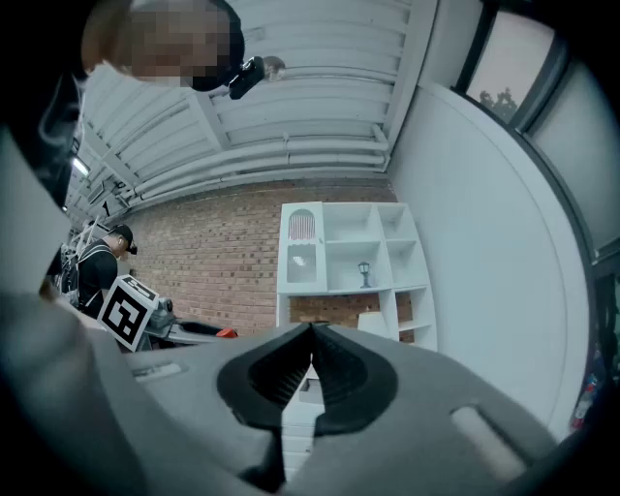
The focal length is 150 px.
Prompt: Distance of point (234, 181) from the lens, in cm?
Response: about 166.6 centimeters

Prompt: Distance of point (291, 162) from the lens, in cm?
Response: about 138.1 centimeters

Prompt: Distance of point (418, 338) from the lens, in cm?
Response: about 82.7 centimeters

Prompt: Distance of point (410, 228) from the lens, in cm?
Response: about 102.8 centimeters

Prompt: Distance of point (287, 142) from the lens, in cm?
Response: about 122.2 centimeters

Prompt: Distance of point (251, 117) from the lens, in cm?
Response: about 123.2 centimeters

